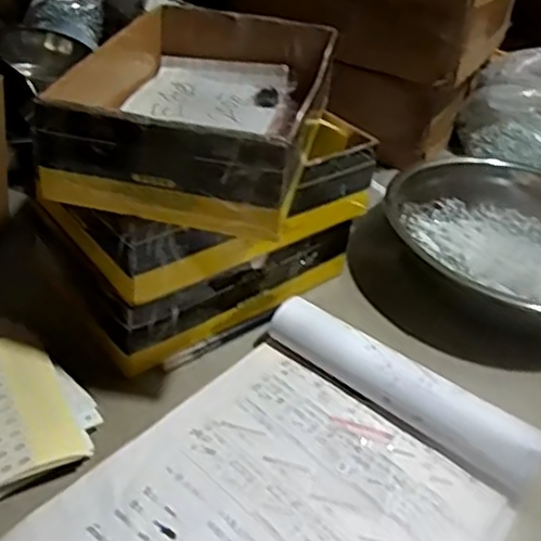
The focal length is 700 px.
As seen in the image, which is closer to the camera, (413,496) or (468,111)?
(413,496)

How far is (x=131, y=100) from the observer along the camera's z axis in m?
0.560

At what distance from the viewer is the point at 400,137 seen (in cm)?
84.3

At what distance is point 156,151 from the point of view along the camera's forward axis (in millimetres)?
431

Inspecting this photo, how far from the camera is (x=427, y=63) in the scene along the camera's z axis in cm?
77.0

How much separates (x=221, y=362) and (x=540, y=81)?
0.554m

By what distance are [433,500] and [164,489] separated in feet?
0.586

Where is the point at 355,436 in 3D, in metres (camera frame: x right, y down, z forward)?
(0.060, 0.117, 0.528)

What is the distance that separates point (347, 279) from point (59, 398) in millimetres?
301

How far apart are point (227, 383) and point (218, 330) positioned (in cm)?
5.5

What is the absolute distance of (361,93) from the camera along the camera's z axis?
85.4 cm

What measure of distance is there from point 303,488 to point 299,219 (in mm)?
208

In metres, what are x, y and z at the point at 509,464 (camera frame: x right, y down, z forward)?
(0.161, 0.129, 0.505)

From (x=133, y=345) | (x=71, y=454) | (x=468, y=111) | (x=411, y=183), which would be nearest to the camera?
(x=71, y=454)

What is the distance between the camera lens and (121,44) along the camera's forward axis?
551 millimetres

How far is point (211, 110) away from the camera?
56.0cm

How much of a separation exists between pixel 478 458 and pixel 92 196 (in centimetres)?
31.9

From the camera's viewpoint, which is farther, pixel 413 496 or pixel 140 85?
pixel 140 85

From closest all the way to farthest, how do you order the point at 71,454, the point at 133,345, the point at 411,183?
the point at 71,454, the point at 133,345, the point at 411,183

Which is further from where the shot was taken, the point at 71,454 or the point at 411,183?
the point at 411,183

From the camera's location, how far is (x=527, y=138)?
842 millimetres

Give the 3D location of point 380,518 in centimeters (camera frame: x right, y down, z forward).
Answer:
(7.0, 15.8, 48.3)

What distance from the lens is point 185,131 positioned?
41.8 cm
